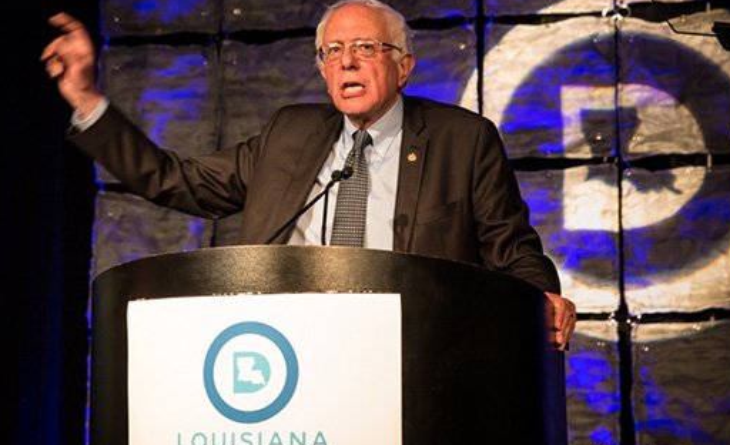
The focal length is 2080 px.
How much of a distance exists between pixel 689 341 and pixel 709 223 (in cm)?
38

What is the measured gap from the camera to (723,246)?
6.50 m

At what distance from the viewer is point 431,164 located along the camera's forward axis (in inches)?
184

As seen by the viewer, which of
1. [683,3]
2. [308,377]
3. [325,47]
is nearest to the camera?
[308,377]

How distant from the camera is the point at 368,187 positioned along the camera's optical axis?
4.73 meters

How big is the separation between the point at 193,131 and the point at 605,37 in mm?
1474

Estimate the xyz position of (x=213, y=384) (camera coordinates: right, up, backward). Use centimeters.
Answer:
(-22, -23, -296)

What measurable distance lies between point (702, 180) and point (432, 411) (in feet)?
12.2

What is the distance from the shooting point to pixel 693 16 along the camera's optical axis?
6427 mm

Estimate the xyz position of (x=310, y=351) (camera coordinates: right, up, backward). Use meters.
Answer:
(-0.08, -0.18, -2.94)

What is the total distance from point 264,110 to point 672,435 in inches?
71.8

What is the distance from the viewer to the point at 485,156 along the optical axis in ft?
15.6

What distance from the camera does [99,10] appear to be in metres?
7.45

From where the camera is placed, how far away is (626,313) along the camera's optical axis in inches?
260

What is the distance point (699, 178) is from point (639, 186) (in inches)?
7.8

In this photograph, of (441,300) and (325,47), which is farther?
(325,47)

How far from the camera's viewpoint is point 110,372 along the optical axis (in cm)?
326

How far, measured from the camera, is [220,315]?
2986mm

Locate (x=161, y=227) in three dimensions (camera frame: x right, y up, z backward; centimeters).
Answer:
(-70, -2, -717)

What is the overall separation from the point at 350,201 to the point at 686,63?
92.9 inches

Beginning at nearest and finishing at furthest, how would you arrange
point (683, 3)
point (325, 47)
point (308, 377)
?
point (308, 377), point (325, 47), point (683, 3)

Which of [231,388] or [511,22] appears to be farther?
[511,22]
